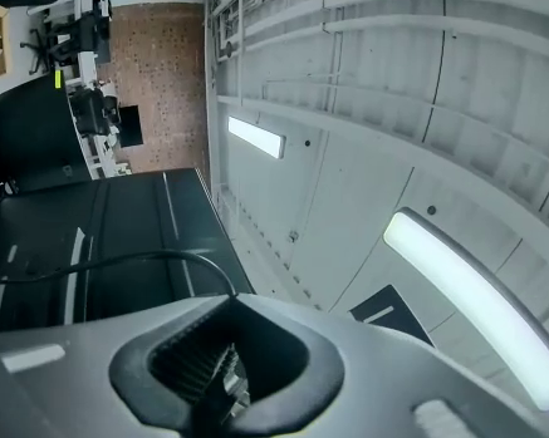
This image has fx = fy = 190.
Between pixel (381, 58) and pixel (138, 139), the lens is nearest to pixel (381, 58).
The 3D distance between pixel (138, 139) and pixel (285, 77) comes to 2.28 meters.
Measured point to point, pixel (142, 72) and pixel (167, 99) are 0.61 meters apart.
Taking depth into account, pixel (266, 123) and pixel (381, 58) are 1.46 meters apart.
Looking through the camera, pixel (285, 77) is about 1.61 meters away.
